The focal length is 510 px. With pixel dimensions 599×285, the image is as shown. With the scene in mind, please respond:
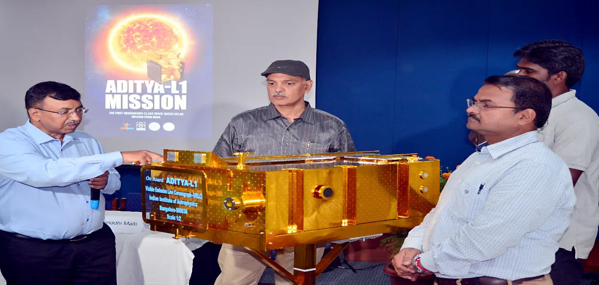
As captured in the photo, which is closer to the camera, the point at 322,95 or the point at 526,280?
the point at 526,280

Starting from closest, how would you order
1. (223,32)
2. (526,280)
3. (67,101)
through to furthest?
1. (526,280)
2. (67,101)
3. (223,32)

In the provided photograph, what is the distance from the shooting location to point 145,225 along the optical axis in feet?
12.8

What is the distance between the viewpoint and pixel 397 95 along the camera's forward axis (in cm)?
586

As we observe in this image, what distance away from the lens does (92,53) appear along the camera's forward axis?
584cm

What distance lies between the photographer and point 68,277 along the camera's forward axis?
116 inches

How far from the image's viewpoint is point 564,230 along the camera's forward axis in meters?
1.96

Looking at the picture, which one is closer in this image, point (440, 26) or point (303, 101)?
point (303, 101)

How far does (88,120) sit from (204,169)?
434 cm

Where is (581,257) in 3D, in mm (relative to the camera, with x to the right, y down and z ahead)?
(1339, 548, 2447)

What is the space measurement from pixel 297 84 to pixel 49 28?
4.12 meters

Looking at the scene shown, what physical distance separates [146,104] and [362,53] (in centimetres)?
251

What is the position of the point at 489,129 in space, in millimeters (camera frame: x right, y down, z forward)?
(767, -53, 2070)

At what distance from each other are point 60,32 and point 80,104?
342cm

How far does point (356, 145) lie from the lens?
5.97 meters

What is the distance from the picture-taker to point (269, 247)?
6.18ft

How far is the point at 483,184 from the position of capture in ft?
6.49

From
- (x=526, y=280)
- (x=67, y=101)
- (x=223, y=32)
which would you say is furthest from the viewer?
(x=223, y=32)

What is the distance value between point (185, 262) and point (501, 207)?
8.01ft

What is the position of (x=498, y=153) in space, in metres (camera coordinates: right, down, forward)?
(0.78, 0.04, 2.01)

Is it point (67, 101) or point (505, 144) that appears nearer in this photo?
point (505, 144)

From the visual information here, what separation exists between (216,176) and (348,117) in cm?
410

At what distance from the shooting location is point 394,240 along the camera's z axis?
438 cm
